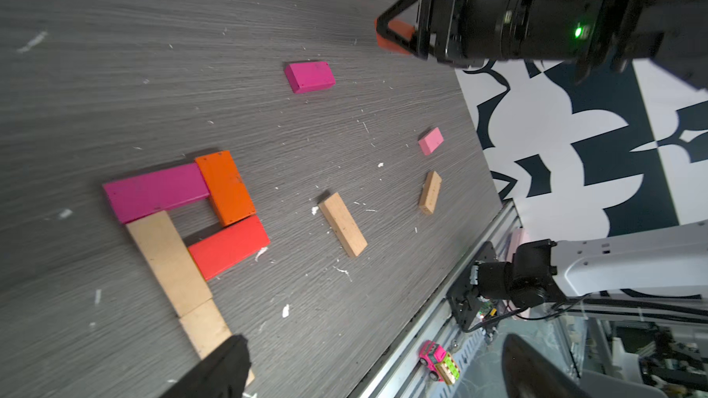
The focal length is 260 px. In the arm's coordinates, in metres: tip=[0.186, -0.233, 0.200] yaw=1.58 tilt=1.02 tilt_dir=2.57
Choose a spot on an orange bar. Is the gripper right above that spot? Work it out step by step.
Orange bar: pixel (224, 188)
Going straight down, the gripper lands at: (224, 320)
Offset right in the image ≈ -0.021 m
Offset up in the image ≈ 0.105 m
Image right, in the arm's axes = (cos(yaw), sin(yaw)) = (cos(1.58), sin(1.58)) = (-0.009, 1.000)
Image up, in the arm's axes = (-sin(yaw), cos(yaw)) = (-1.000, -0.009)
Move = offset right · image right + offset up · image up = -0.021 · (-0.009, 1.000) + 0.105 · (-1.000, -0.009) = (-0.105, -0.022) m
Goal = tip + move = (0.186, -0.233) + (-0.105, -0.022) = (0.081, -0.255) m
Distance to move = √((-0.105)² + (-0.022)²) = 0.107 m
Lined up (within 0.02 m)? 0.107 ≥ 0.02, so no
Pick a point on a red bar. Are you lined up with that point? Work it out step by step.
Red bar: pixel (227, 246)
Going straight down, the gripper lands at: (224, 320)
Offset right in the image ≈ -0.010 m
Offset up in the image ≈ 0.058 m
Image right, in the arm's axes = (cos(yaw), sin(yaw)) = (cos(1.58), sin(1.58)) = (-0.009, 1.000)
Image up, in the arm's axes = (-sin(yaw), cos(yaw)) = (-1.000, -0.009)
Move = offset right · image right + offset up · image up = -0.010 · (-0.009, 1.000) + 0.058 · (-1.000, -0.009) = (-0.058, -0.011) m
Goal = tip + move = (0.186, -0.233) + (-0.058, -0.011) = (0.128, -0.244) m
Distance to move = √((-0.058)² + (-0.011)²) = 0.059 m
Lined up (within 0.02 m)? 0.059 ≥ 0.02, so no
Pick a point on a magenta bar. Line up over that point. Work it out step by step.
Magenta bar: pixel (156, 193)
Going straight down, the gripper lands at: (224, 320)
Offset right in the image ≈ -0.067 m
Offset up in the image ≈ 0.090 m
Image right, in the arm's axes = (cos(yaw), sin(yaw)) = (cos(1.58), sin(1.58)) = (-0.009, 1.000)
Image up, in the arm's axes = (-sin(yaw), cos(yaw)) = (-1.000, -0.009)
Move = offset right · image right + offset up · image up = -0.067 · (-0.009, 1.000) + 0.090 · (-1.000, -0.009) = (-0.089, -0.068) m
Goal = tip + move = (0.186, -0.233) + (-0.089, -0.068) = (0.097, -0.301) m
Distance to move = √((-0.089)² + (-0.068)²) = 0.112 m
Lined up to begin with (within 0.02 m)? 0.112 ≥ 0.02, so no
